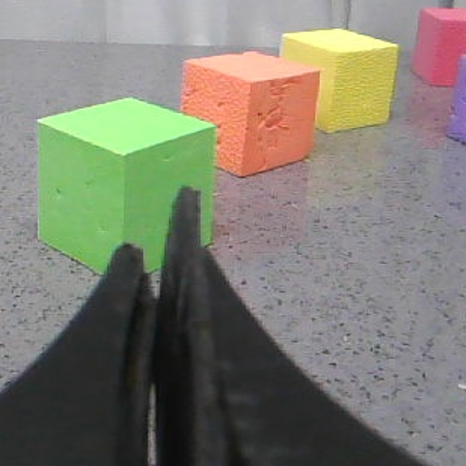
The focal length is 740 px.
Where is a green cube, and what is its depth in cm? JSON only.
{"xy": [116, 160], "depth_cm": 30.7}
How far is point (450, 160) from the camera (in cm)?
48.6
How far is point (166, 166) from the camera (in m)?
0.324
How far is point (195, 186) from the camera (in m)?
0.341
